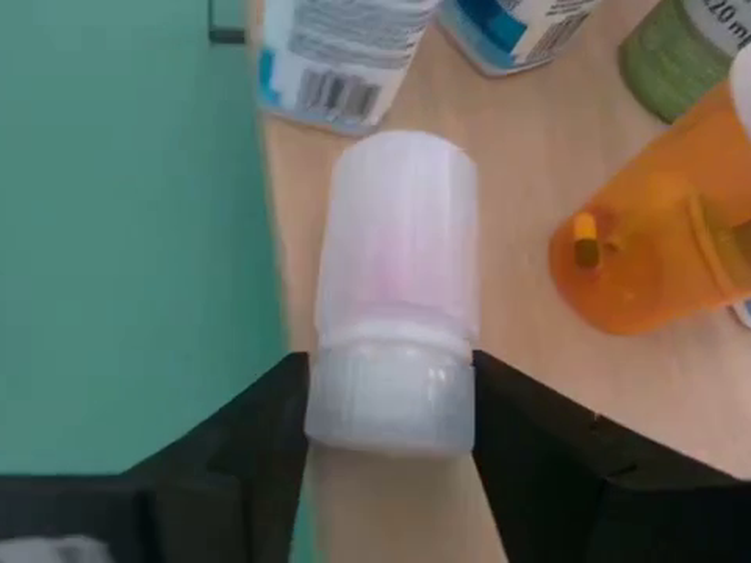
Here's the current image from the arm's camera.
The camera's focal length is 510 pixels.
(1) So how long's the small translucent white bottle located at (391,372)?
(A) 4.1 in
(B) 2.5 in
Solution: (B) 2.5 in
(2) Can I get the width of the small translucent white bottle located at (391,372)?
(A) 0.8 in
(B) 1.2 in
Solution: (B) 1.2 in
